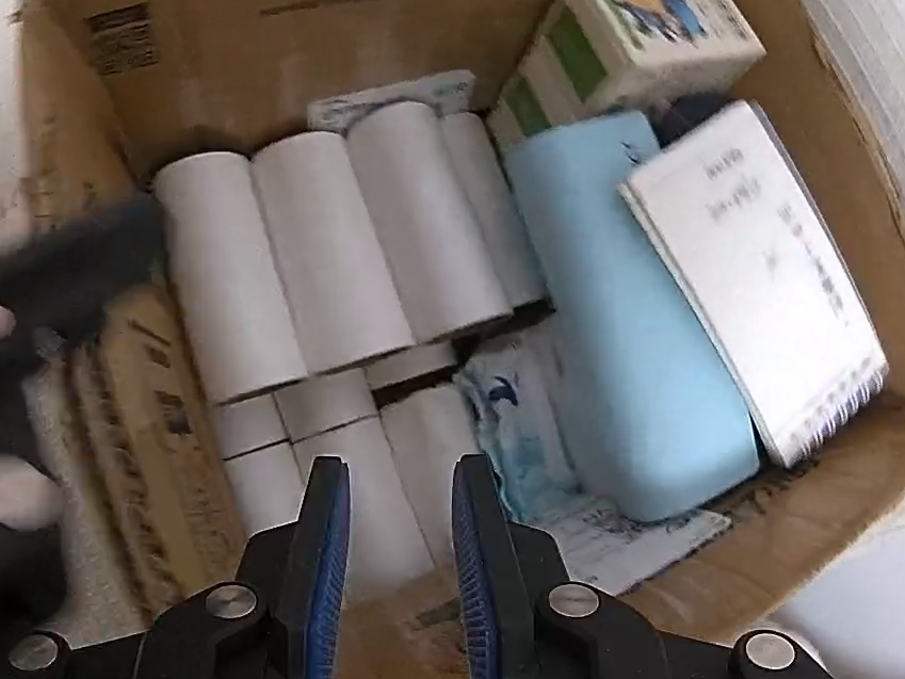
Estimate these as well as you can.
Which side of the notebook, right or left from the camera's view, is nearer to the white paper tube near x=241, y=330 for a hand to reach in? left
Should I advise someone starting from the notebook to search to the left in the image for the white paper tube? yes
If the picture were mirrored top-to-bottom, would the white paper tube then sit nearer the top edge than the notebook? yes
